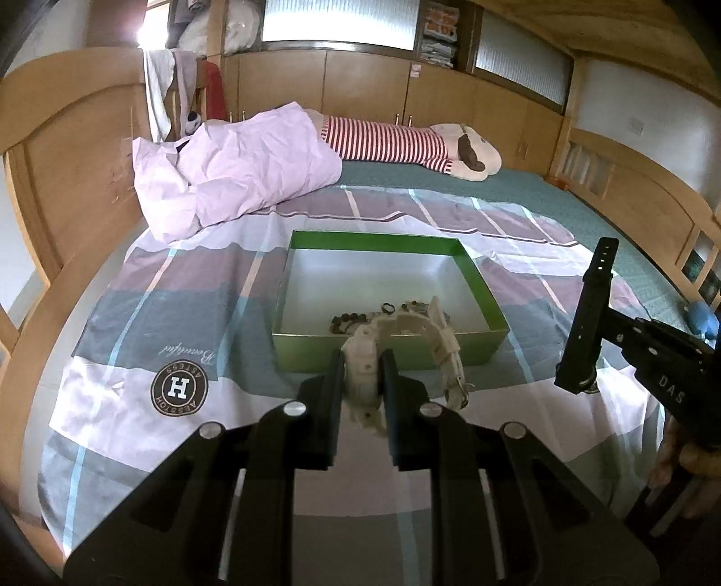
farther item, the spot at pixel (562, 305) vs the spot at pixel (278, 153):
the spot at pixel (278, 153)
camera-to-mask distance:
not in this picture
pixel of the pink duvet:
(234, 171)
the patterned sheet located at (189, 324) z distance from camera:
337 millimeters
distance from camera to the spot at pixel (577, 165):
1170 millimeters
